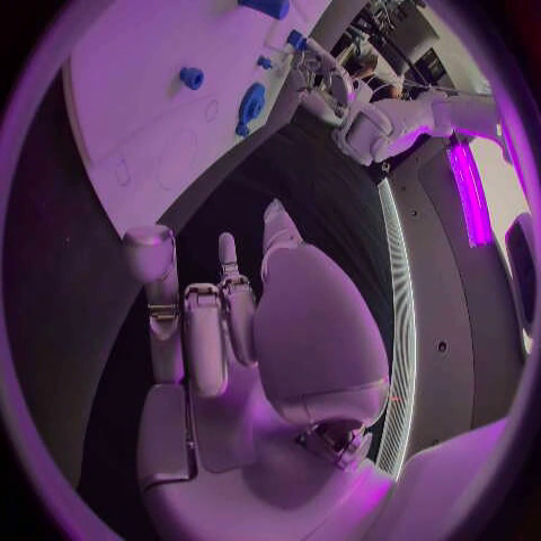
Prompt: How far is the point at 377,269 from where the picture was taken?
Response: 1.3 m.

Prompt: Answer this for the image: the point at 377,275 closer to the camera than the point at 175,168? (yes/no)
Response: No.

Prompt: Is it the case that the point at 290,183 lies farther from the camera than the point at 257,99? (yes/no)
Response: Yes.

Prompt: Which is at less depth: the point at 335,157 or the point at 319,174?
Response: The point at 319,174.

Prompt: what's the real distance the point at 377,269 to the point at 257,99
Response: 1.6 m.

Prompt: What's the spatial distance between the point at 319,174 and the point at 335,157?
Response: 0.6 m.

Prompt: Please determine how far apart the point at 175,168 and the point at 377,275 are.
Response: 1.6 m.

